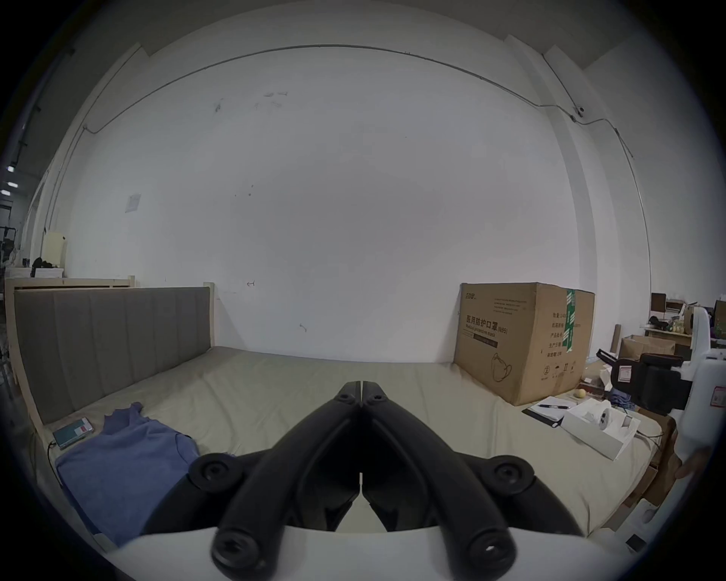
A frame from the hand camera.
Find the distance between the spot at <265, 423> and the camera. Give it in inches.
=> 19.9 inches.
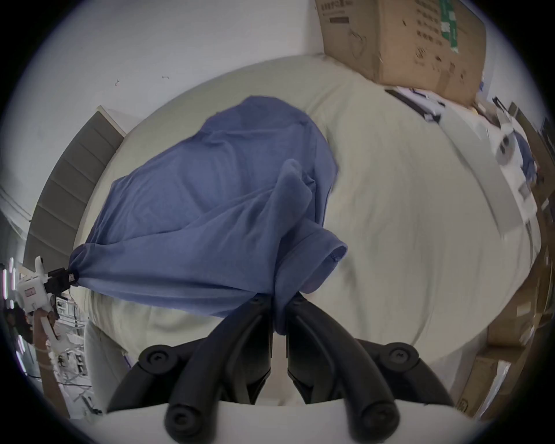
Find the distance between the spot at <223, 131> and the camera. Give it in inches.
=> 11.1 inches.
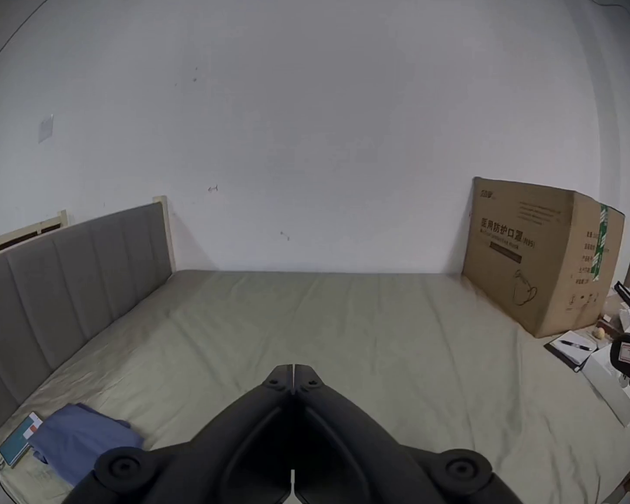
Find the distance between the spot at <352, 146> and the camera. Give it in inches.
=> 39.7 inches.
